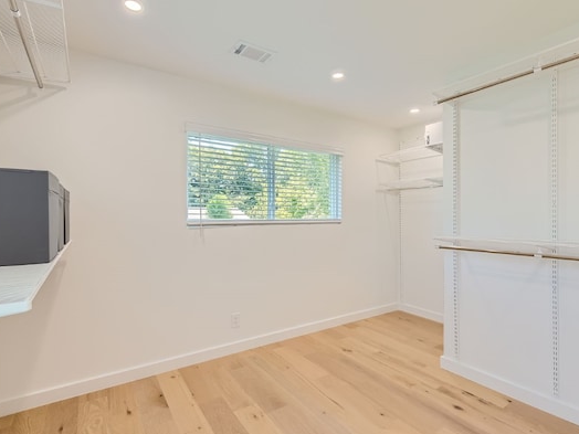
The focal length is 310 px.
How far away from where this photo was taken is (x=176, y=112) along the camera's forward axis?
2.47 meters

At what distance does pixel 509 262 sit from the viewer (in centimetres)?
215

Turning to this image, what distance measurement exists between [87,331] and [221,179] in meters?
1.51

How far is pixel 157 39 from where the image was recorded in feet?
6.49

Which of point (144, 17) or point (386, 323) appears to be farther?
point (386, 323)

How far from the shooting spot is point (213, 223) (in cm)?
264

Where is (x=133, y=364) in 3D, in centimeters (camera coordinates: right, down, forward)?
(-118, 111, 229)

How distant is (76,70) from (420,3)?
87.1 inches

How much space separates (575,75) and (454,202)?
1.01 metres

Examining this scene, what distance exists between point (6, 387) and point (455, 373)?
3103mm

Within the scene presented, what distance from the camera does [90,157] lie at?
2.14 m

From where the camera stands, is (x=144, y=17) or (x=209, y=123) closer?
(x=144, y=17)

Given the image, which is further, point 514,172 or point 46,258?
point 514,172

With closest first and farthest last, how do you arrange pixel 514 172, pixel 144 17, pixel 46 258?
pixel 46 258 → pixel 144 17 → pixel 514 172

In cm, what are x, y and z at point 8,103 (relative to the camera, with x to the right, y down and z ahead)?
(-176, -71, 190)

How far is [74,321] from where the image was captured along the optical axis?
209cm

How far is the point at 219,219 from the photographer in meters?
2.69

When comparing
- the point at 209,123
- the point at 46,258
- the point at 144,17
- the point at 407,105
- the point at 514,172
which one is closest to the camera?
the point at 46,258

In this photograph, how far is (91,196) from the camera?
7.03ft

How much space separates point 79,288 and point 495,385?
2.99 meters

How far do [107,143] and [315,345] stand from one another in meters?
2.47

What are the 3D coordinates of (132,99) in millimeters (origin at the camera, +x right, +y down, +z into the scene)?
(-1181, -875, 2290)

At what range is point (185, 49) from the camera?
82.8 inches
